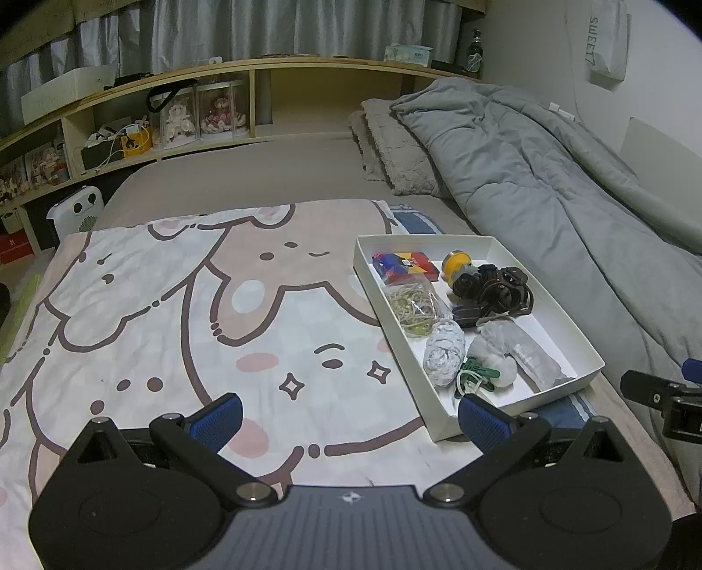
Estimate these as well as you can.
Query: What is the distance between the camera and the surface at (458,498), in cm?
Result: 4.4 cm or so.
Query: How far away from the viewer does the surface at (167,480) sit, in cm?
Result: The depth is 4.2 cm.
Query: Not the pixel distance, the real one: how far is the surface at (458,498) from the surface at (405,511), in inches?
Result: That's roughly 0.5 in.
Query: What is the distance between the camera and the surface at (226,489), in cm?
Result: Maybe 4.7 cm.
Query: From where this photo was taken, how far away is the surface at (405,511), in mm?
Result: The camera is 43 mm from the surface at (405,511).
